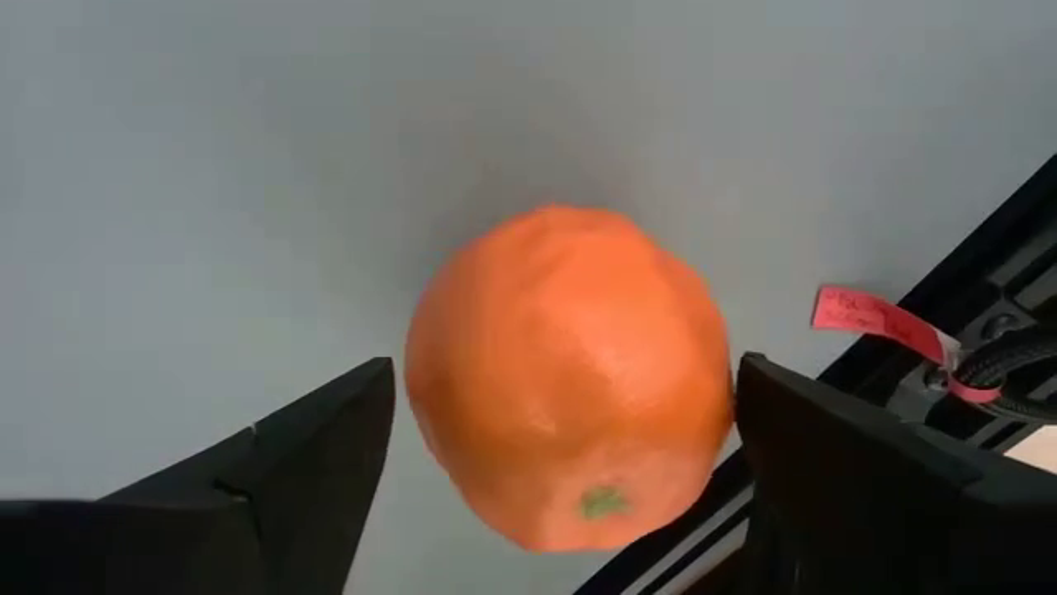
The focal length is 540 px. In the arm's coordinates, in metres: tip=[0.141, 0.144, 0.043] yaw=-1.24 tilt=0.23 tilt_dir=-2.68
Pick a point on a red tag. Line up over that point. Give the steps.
Red tag: at (876, 318)
Where the gripper would land: (577, 384)
Offset right in the picture ≈ 0.097 m
Offset up in the picture ≈ -0.020 m (as if seen from straight overhead; perspective puts the point's pixel above the landing spot)
Picture right, in the arm's axes = (cos(yaw), sin(yaw)) = (cos(-1.24), sin(-1.24)) = (0.325, -0.946)
Picture up, in the arm's axes = (-sin(yaw), cos(yaw)) = (0.946, 0.325)
Move = offset right · picture right + offset up · picture up = 0.097 · (0.325, -0.946) + (-0.020) · (0.946, 0.325) = (0.013, -0.098) m
Goal = tip + move = (0.141, 0.144) + (0.013, -0.098) = (0.154, 0.046) m
Length of the move = √(0.013² + (-0.098)²) = 0.099 m
Lined up before the move (within 0.02 m)? 0.099 ≥ 0.02, so no
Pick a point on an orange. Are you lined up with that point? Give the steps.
Orange: at (568, 374)
Where the gripper would land: (577, 384)
Offset right in the picture ≈ -0.005 m
Offset up in the picture ≈ 0.020 m
Picture right, in the arm's axes = (cos(yaw), sin(yaw)) = (cos(-1.24), sin(-1.24)) = (0.325, -0.946)
Picture up, in the arm's axes = (-sin(yaw), cos(yaw)) = (0.946, 0.325)
Move = offset right · picture right + offset up · picture up = -0.005 · (0.325, -0.946) + 0.020 · (0.946, 0.325) = (0.017, 0.011) m
Goal = tip + move = (0.141, 0.144) + (0.017, 0.011) = (0.158, 0.155) m
Length of the move = √(0.017² + 0.011²) = 0.02025 m
Lined up (within 0.02 m)? 0.02025 ≥ 0.02, so no
